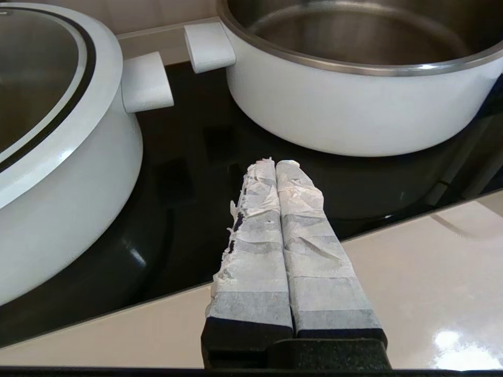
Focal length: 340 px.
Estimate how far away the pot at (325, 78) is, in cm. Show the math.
Physical size ≈ 27.7 cm
Edges: (227, 78), (498, 78)
Apparent size = 498 − 227 = 271 px
Distance = focal length × physical size ÷ apparent size = 340 × 27.7 ÷ 271 = 34.8 cm
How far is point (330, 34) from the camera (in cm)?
48.2
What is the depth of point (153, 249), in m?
0.310
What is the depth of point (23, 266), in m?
0.252
